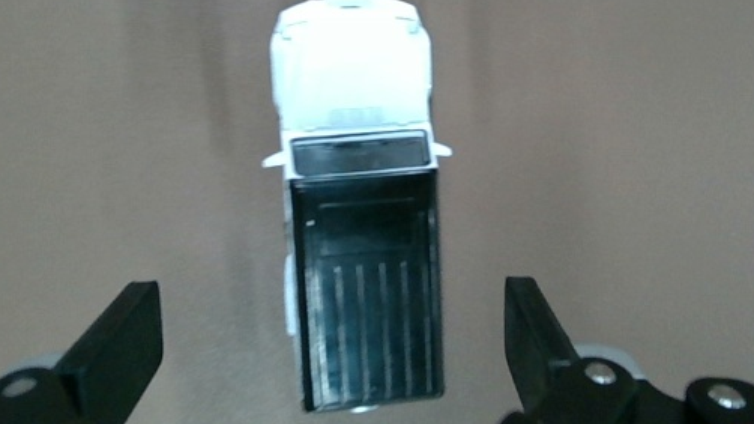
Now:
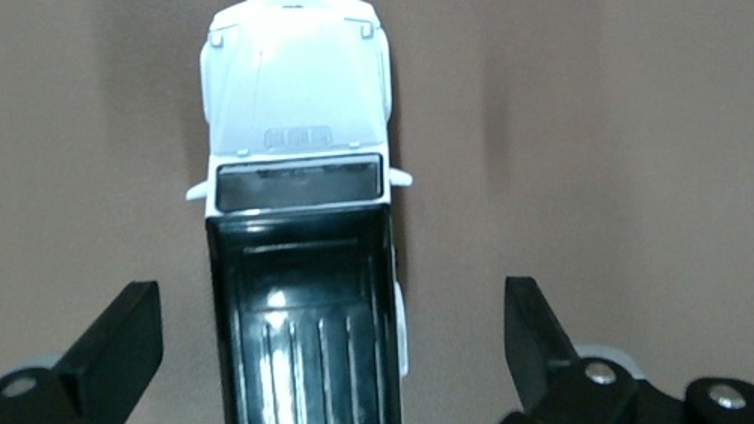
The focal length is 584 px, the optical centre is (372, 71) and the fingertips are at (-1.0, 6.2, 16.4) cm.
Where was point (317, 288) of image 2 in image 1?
[377, 238]
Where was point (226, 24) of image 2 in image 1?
[294, 21]
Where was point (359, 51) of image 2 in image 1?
[407, 45]
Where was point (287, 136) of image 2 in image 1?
[347, 115]
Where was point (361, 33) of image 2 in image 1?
[408, 30]
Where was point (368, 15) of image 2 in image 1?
[413, 15]
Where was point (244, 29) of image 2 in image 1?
[310, 25]
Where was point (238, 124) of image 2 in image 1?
[307, 105]
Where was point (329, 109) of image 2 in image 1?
[382, 92]
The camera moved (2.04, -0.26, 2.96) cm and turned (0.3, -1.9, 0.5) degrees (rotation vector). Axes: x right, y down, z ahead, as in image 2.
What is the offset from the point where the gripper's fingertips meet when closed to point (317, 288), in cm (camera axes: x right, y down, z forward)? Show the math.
Match in image 1: (377, 238)
Lens distortion: small
Without the rotation = (377, 238) rotated by (-0.3, 1.9, -0.5) degrees = (398, 241)
Disparity in x = 398 - 317 = 81 px
Pixels from centre = 398 - 372 = 26 px
Depth = (focal length * move right - pixels from centre * move ahead) / disparity = (584 * 2.04 - 26 * 2.96) / 81 = (1191.36 - 76.96) / 81 = 1114.4 / 81 = 13.8 cm
Right of the camera = (x - centre x) * depth / focal length = (317 - 372) * 13.8 / 584 = -1.3 cm
Down from the camera = (y - centre y) * depth / focal length = (288 - 71) * 13.8 / 584 = 5.1 cm
Offset = (right, down, depth) - fingertips = (-1.3, 5.1, 13.8) - (-1.0, 6.2, 16.4) = (-0.3, -1.1, -2.6) cm
Would closing now pinch that exact spot? maybe
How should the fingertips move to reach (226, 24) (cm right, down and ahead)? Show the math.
Match in image 1: (294, 21)
Lens distortion: small
Without the rotation = (294, 21) rotated by (-0.3, 1.9, -0.5) degrees = (313, 25)
Disparity in x = 313 - 226 = 87 px
Pixels from centre = 313 - 372 = -59 px
Depth = (focal length * move right - pixels from centre * move ahead) / disparity = (584 * 2.04 - (-59) * 2.96) / 87 = (1191.36 - (-174.64)) / 87 = 1366 / 87 = 15.7 cm
Right of the camera = (x - centre x) * depth / focal length = (226 - 372) * 15.7 / 584 = -3.9 cm
Down from the camera = (y - centre y) * depth / focal length = (24 - 71) * 15.7 / 584 = -1.3 cm
Offset = (right, down, depth) - fingertips = (-3.9, -1.3, 15.7) - (-1.0, 6.2, 16.4) = (-2.9, -7.5, -0.7) cm
Would closing now pinch that exact spot? no
